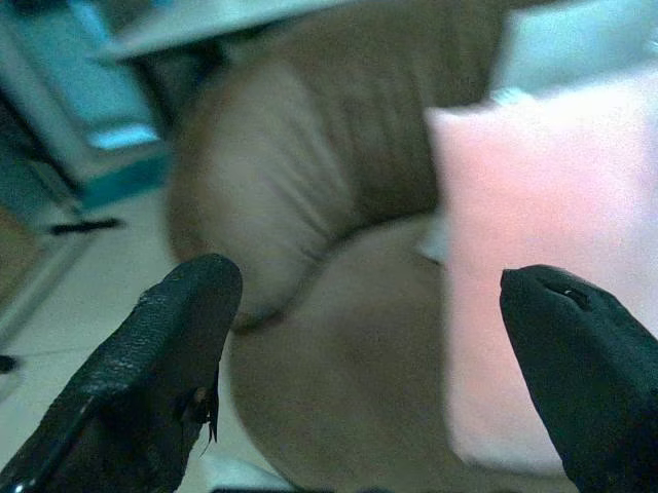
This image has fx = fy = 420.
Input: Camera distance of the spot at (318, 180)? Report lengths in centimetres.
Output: 69.6
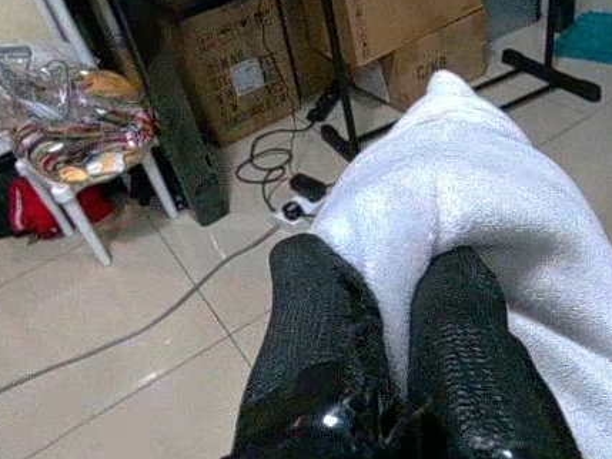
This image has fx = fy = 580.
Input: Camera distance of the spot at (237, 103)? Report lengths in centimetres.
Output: 161.7
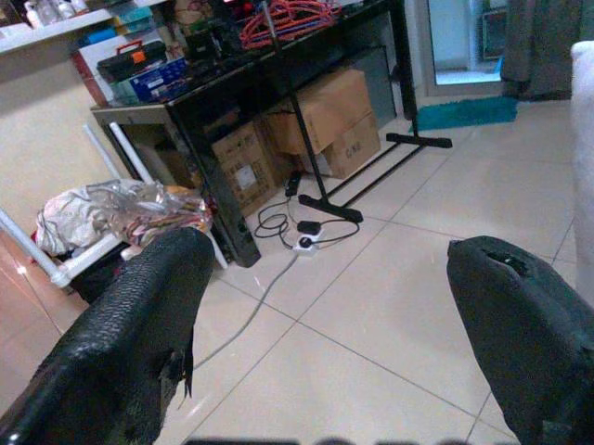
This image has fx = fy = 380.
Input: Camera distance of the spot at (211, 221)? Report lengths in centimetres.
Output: 134.3
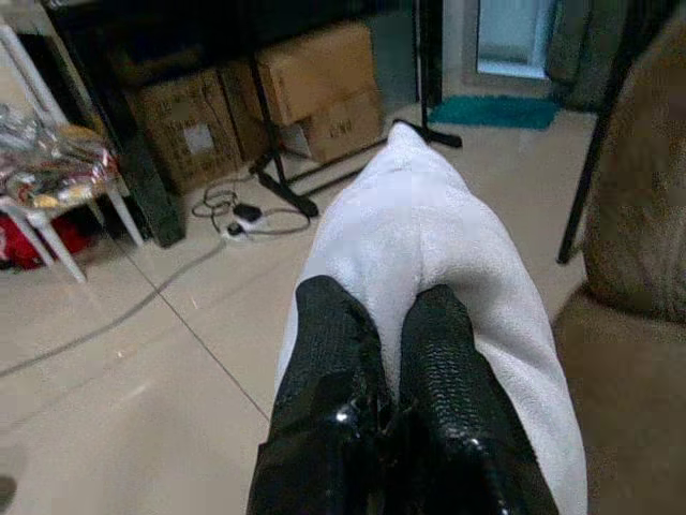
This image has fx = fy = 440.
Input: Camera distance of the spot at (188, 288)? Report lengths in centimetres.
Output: 117.6
